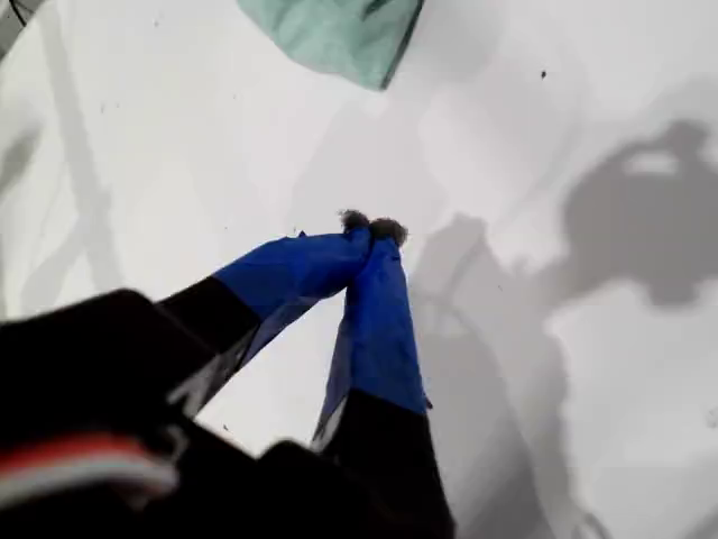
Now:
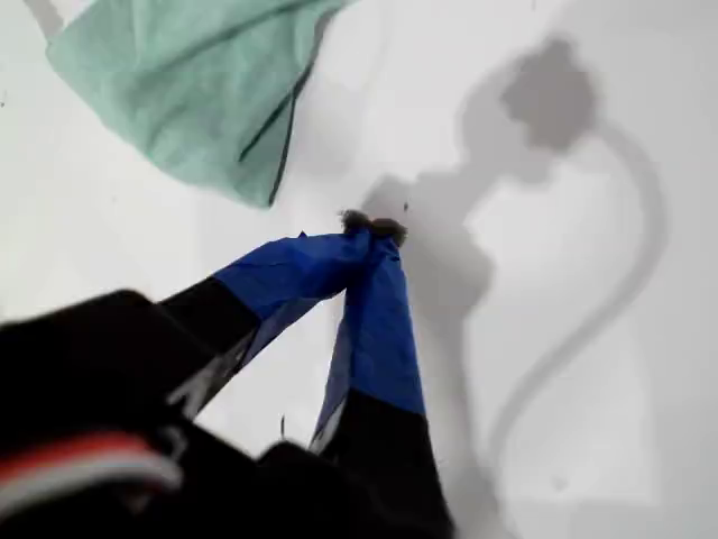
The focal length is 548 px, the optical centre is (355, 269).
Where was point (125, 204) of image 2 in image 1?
[243, 109]
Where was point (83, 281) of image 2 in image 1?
[188, 186]
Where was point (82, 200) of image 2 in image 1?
[203, 104]
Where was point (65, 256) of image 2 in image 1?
[176, 160]
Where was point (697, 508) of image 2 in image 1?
out of view
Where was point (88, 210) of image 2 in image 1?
[206, 114]
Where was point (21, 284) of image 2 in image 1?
[129, 188]
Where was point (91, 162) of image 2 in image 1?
[219, 65]
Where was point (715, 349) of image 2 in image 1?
out of view
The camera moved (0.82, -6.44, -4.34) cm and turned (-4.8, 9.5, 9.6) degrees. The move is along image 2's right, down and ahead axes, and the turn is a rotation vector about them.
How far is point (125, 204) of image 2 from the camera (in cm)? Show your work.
Match in image 1: (243, 109)
Lens distortion: small
Without the rotation = (243, 109) rotated by (4.8, -9.5, -9.6) degrees = (108, 79)
Shift in y = 79 - 204 = -125 px
Pixels from centre = 79 - 269 = -190 px
Depth = (focal length × move down - pixels from centre × move ahead) / shift = (548 × (-6.44) - (-190) × (-4.34)) / (-125) = (-3529.12 - 824.6) / (-125) = -4353.72 / (-125) = 34.8 cm
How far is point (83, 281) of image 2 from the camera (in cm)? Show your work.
Match in image 1: (188, 186)
Lens distortion: small
Without the rotation = (188, 186) rotated by (4.8, -9.5, -9.6) degrees = (62, 171)
Shift in y = 171 - 281 = -110 px
Pixels from centre = 171 - 269 = -98 px
Depth = (focal length × move down - pixels from centre × move ahead) / shift = (548 × (-6.44) - (-98) × (-4.34)) / (-110) = (-3529.12 - 425.32) / (-110) = -3954.44 / (-110) = 35.9 cm
